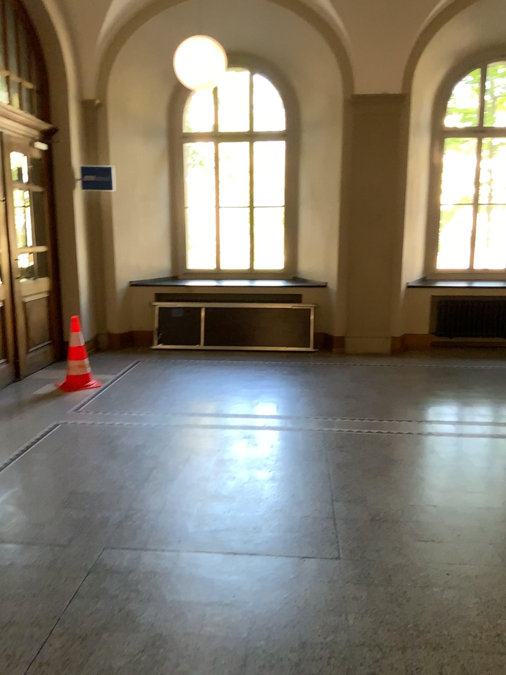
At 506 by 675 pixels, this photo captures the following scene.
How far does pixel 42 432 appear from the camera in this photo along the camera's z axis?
446 cm

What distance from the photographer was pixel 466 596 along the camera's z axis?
2.50 metres

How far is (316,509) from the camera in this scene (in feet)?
10.8

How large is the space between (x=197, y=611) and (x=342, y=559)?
31.0 inches

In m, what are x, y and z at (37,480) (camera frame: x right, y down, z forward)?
(-1.39, 0.97, 3.64)

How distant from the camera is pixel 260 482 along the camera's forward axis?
11.9ft

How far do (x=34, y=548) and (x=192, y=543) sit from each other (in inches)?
31.7

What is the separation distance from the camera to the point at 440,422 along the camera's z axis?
4.76 m

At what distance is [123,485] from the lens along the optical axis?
3572 millimetres

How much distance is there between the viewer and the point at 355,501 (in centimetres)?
337

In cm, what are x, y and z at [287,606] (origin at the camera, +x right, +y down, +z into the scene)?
(15, 119, 243)

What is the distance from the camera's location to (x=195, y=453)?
4082mm

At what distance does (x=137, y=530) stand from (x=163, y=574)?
46 centimetres

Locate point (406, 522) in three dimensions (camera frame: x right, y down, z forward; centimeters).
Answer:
(86, 107, 312)

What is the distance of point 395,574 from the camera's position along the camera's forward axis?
8.69 ft

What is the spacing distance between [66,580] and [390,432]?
9.07 ft
